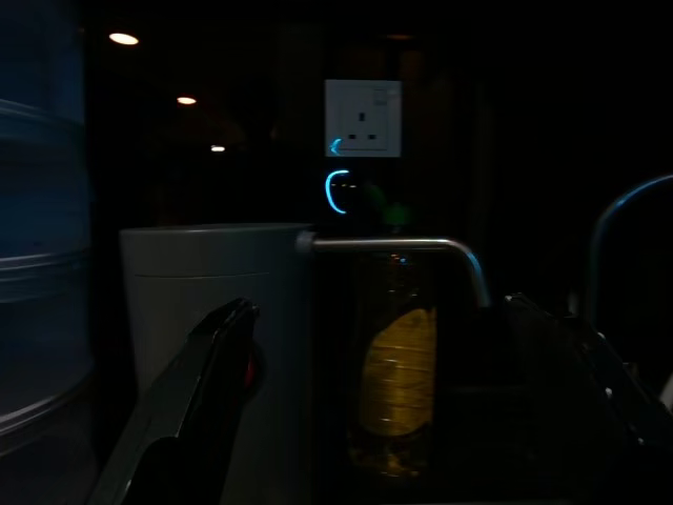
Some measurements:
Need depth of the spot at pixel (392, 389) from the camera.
~43.1 cm
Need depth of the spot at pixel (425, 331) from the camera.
~42.5 cm
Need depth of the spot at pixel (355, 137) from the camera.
~45.9 cm
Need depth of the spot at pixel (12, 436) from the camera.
~28.4 cm
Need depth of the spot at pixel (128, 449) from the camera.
~6.4 cm
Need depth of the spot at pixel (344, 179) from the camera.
~46.1 cm
